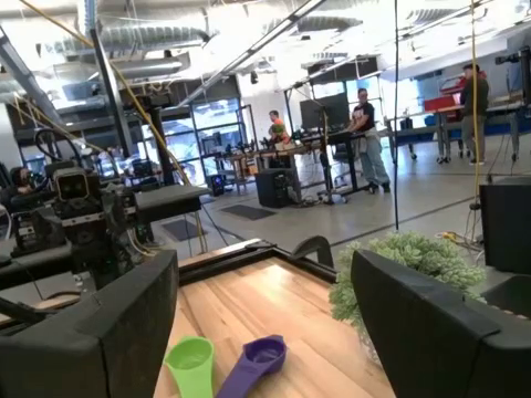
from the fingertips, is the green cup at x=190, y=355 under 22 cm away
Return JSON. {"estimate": false}
